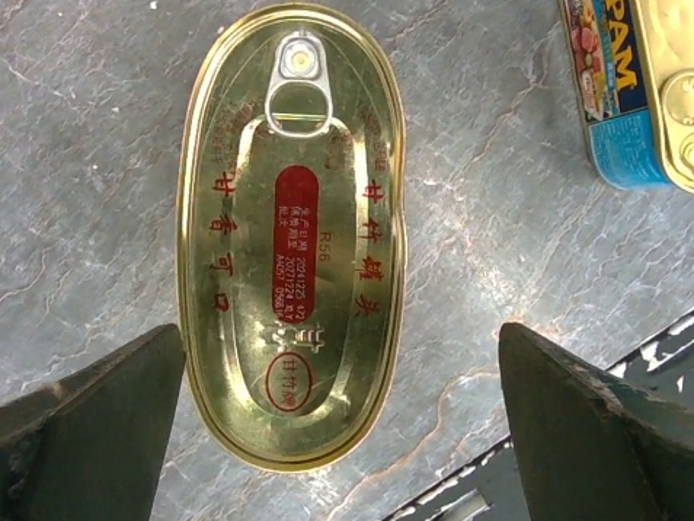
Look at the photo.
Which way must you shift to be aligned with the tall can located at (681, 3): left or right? right
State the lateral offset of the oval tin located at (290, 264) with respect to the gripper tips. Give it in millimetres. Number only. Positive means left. 15
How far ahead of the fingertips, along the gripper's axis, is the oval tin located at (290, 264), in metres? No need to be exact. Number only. 0.03
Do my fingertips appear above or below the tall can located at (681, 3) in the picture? below
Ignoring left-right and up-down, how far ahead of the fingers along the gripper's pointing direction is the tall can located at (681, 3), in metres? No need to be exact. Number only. 0.09
